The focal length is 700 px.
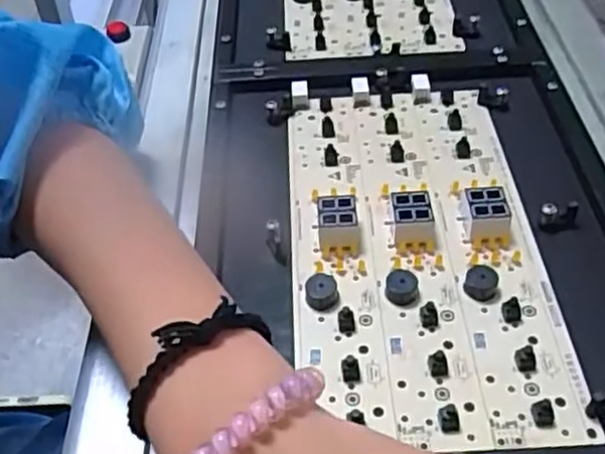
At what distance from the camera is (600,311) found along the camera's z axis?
1.121 ft

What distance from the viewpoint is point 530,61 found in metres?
0.491

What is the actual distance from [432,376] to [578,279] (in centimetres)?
9.9

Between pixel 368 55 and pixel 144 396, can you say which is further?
pixel 368 55

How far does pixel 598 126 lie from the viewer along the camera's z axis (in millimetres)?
437

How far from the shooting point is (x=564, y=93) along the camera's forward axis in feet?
1.524

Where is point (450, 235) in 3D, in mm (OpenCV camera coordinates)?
(81, 4, 386)

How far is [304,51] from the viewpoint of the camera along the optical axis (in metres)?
0.517

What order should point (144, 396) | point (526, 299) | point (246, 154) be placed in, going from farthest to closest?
point (246, 154) > point (526, 299) > point (144, 396)

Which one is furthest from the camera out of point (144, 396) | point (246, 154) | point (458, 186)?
point (246, 154)

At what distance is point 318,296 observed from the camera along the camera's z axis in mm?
354

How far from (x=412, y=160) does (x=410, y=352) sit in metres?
0.141

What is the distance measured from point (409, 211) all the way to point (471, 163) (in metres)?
0.073

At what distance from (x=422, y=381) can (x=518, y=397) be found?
0.142ft

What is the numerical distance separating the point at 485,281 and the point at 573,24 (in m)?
0.259

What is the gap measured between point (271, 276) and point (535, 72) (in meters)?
0.243

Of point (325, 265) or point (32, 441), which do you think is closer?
point (325, 265)

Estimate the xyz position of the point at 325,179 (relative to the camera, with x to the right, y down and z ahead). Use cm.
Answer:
(1.4, -2.8, 42.2)

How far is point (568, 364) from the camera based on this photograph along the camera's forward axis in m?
0.327

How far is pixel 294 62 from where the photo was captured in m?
0.509

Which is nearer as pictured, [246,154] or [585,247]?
[585,247]

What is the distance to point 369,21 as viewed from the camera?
1.809 feet

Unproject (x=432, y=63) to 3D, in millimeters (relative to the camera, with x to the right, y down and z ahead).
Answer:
(91, -115, 493)
